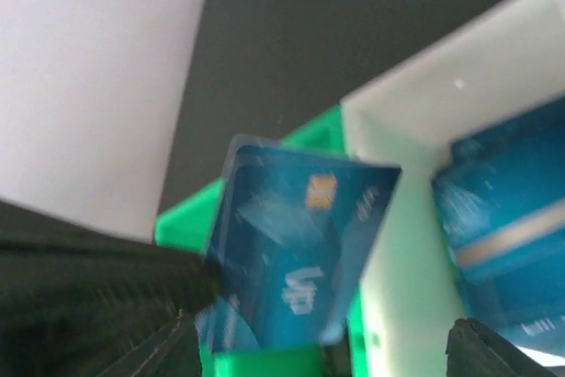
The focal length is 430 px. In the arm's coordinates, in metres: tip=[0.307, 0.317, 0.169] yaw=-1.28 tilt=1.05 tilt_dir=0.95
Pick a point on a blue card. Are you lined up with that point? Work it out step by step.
Blue card: at (300, 218)
Spot straight below the gripper: (560, 334)
Offset right in the image ≈ -0.024 m
Offset up in the image ≈ 0.035 m
Image right, in the arm's axes = (cos(yaw), sin(yaw)) = (cos(-1.28), sin(-1.28)) = (0.287, -0.958)
Image up, in the arm's axes = (-sin(yaw), cos(yaw)) = (0.958, 0.287)
Move = offset right * image right + offset up * image up = -0.024 * (0.287, -0.958) + 0.035 * (0.958, 0.287) = (0.027, 0.033) m
Target = tip + move = (0.307, 0.317) + (0.027, 0.033) = (0.334, 0.350) m
Length of the move = sqrt(0.027^2 + 0.033^2) = 0.043 m
Lined up (within 0.02 m)? 0.043 >= 0.02, so no
